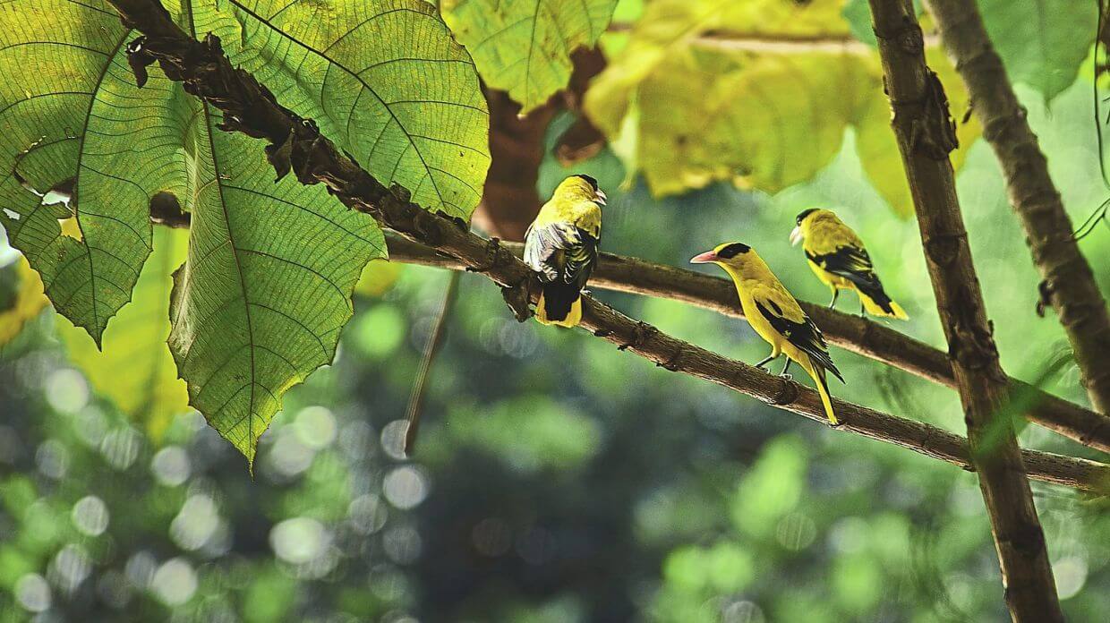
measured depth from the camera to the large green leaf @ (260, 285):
142 centimetres
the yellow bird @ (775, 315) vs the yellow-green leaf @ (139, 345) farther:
the yellow-green leaf
